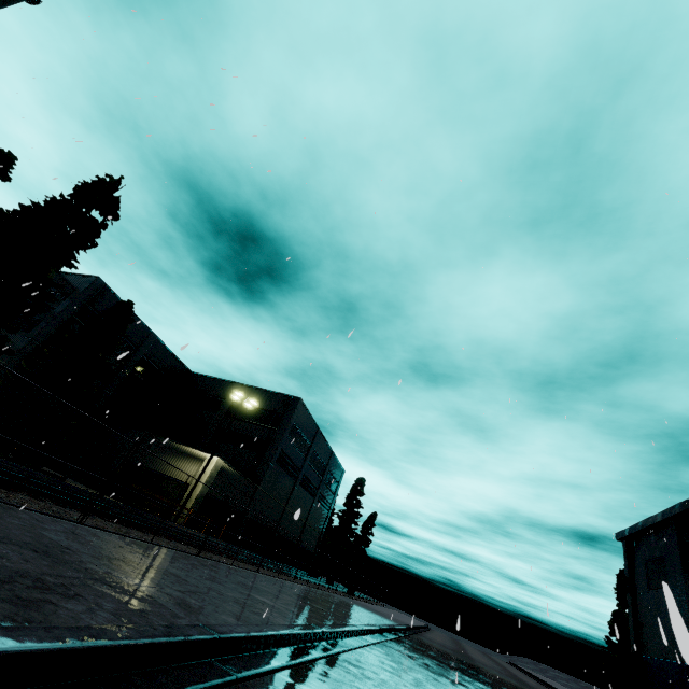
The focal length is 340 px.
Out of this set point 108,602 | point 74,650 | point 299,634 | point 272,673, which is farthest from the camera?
point 299,634

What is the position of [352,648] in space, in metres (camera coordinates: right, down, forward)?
(0.20, 7.61, 8.62)

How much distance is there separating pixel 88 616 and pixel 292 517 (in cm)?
4289

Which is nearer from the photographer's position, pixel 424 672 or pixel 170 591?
pixel 170 591

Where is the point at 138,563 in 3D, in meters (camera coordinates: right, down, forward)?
(-3.77, 4.01, 6.30)

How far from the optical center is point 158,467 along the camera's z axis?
90.8 feet

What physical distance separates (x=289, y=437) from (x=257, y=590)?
1125 inches

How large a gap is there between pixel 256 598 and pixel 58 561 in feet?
17.4

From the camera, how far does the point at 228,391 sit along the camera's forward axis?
135 ft

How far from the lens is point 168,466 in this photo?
27.6 m

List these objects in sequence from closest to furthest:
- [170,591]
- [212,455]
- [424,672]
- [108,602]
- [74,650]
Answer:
[74,650]
[108,602]
[170,591]
[424,672]
[212,455]

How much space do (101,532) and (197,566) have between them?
258 cm

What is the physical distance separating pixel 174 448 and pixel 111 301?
53.4ft

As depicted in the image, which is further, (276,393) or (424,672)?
(276,393)

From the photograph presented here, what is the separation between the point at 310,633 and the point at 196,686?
4.55 meters

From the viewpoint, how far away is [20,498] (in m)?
7.64

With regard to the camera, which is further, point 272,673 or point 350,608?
point 350,608

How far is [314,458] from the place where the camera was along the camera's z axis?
150 ft

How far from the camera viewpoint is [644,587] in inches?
1339

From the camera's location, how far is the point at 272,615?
697 centimetres

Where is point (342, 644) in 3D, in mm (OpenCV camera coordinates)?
(-40, 7364, 8461)

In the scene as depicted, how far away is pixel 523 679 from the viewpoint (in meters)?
26.9

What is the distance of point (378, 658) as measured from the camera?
9.16 meters
